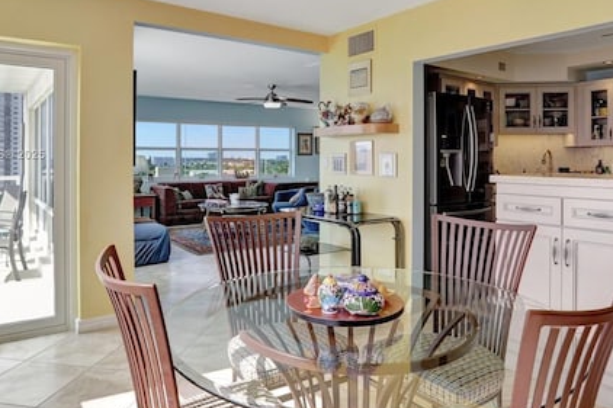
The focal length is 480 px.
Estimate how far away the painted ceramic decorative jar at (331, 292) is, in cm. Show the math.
Edges: (330, 274), (330, 314)
True size: about 14.7 cm
Size in pixels = 314 - 274 = 40 px
Distance = focal length * true size / size in pixels = 480 * 14.7 / 40 = 176.4 cm
